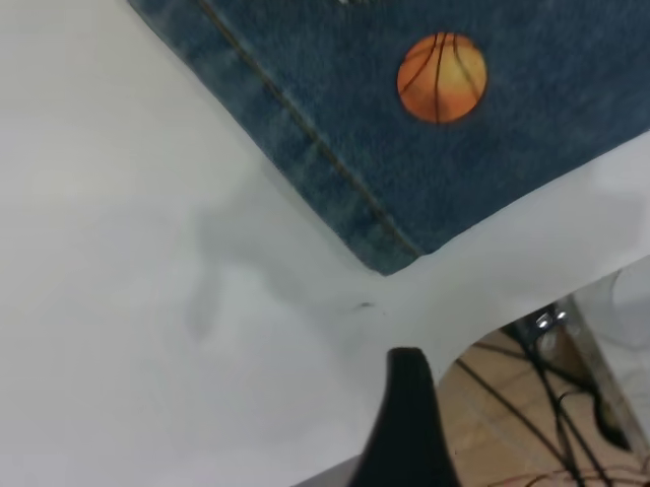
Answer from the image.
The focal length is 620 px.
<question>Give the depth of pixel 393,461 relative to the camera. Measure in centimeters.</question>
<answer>8.6 centimeters</answer>
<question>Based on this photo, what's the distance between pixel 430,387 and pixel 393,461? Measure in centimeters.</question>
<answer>2.2 centimeters</answer>
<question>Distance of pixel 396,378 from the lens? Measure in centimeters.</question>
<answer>11.1 centimeters</answer>
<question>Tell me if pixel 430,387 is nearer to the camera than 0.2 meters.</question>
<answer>yep</answer>
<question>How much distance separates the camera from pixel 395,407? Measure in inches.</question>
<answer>4.0 inches</answer>
